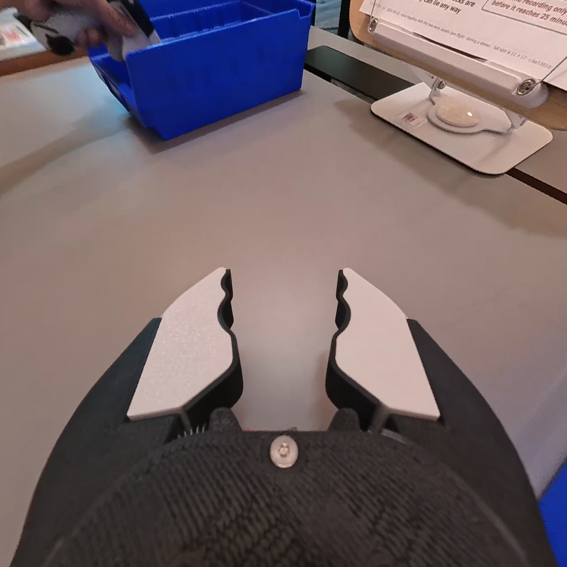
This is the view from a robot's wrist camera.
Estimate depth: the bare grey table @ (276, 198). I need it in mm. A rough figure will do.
Roughly 294 mm.

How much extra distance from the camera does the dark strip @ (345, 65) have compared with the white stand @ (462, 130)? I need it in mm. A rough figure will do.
Roughly 137 mm.

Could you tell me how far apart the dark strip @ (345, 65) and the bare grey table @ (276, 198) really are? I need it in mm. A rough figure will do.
Roughly 405 mm.

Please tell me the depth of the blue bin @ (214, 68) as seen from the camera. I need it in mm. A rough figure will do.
Roughly 326 mm.

